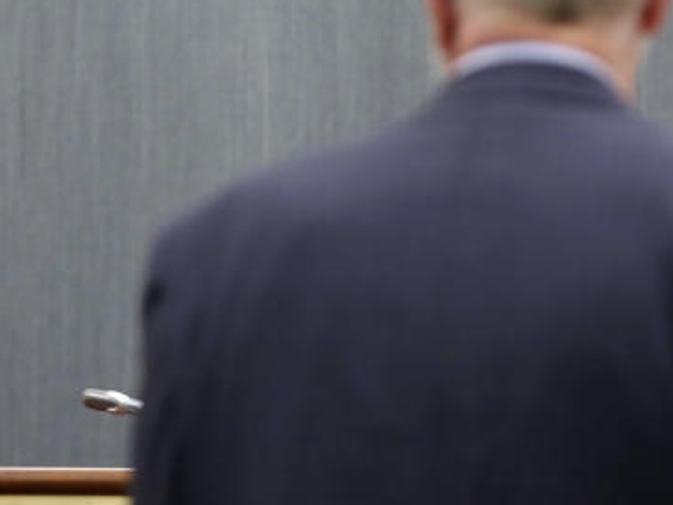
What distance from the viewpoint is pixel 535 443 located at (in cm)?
294

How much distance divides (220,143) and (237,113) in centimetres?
8

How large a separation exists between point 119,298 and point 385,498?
7.62 metres

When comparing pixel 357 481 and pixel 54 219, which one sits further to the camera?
pixel 54 219

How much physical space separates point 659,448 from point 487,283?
0.16 m

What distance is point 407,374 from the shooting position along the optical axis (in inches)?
118

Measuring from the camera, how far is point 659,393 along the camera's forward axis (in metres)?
2.93

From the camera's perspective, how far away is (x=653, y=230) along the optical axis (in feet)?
9.76

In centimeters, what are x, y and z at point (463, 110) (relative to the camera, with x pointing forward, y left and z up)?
(314, -9, 10)

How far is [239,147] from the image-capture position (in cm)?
1056

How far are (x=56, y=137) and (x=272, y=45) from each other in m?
0.55

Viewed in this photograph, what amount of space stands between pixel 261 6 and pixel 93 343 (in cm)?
87

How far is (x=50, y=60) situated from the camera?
10640mm

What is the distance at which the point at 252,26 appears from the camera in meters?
10.6

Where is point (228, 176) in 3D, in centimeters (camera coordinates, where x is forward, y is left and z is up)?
(1053, 25, 17)

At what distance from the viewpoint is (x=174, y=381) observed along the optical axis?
10.5 ft

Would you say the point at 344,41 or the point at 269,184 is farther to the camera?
the point at 344,41

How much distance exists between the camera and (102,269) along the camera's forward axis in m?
10.6

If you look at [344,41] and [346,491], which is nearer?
[346,491]

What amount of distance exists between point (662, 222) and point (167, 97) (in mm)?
7643

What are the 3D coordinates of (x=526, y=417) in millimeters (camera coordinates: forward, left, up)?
(2944, -121, -105)
